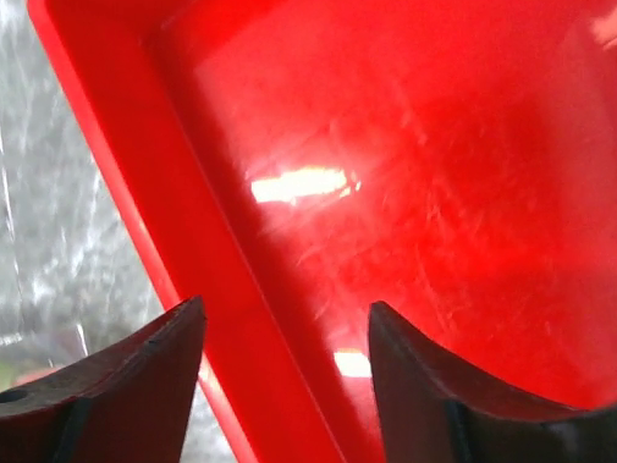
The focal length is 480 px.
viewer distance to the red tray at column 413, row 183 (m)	0.277
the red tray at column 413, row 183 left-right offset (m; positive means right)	0.070
